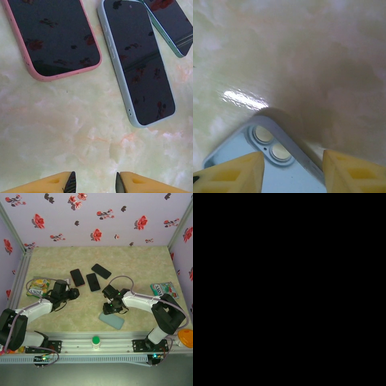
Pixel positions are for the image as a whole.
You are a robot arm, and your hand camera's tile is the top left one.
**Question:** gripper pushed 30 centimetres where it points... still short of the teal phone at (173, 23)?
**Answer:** no

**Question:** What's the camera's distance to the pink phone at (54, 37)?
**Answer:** Around 16.2 centimetres.

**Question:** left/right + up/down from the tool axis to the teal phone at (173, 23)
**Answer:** The move is 11.1 centimetres to the right and 5.5 centimetres up.

